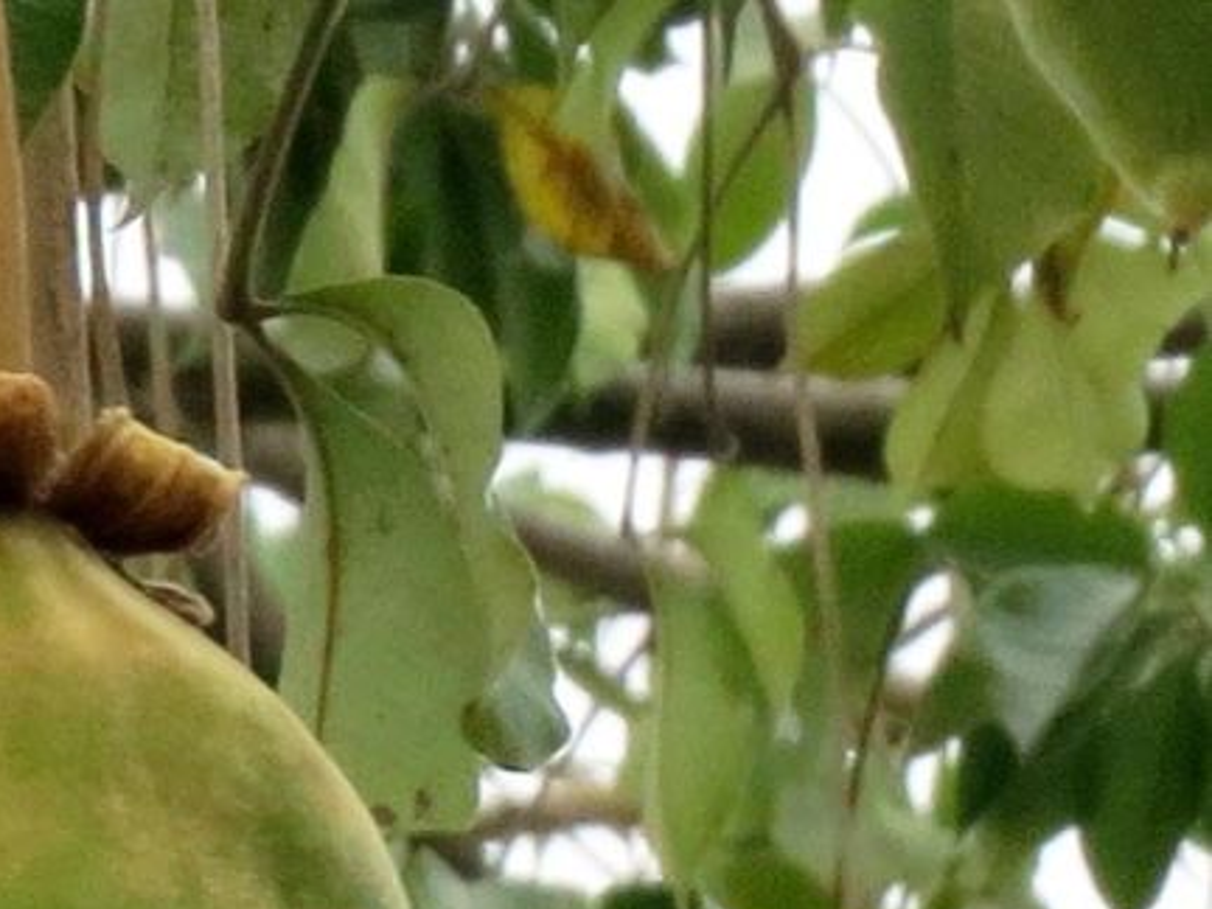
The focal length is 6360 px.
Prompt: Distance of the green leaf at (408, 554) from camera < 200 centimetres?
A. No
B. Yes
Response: B

